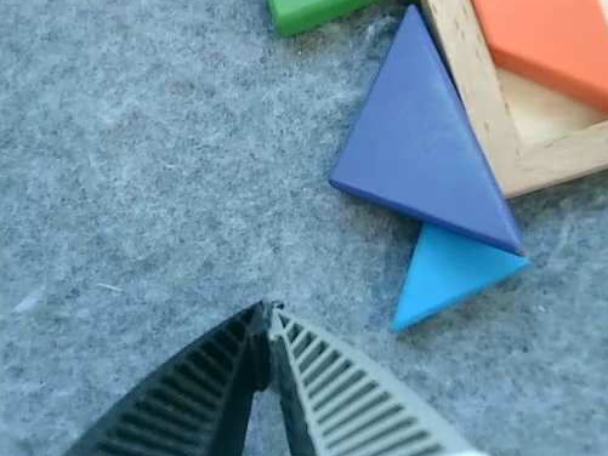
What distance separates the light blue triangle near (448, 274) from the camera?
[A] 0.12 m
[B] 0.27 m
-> [A]
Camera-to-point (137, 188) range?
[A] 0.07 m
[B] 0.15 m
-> [B]
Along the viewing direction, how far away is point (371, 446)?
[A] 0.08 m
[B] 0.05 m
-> [A]
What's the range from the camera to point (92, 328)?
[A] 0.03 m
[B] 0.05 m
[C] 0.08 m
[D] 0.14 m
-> [D]
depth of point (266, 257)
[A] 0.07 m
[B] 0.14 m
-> [B]
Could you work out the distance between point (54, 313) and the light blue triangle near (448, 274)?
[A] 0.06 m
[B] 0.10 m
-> [B]
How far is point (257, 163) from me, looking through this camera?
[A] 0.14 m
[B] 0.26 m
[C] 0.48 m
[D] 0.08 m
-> [A]
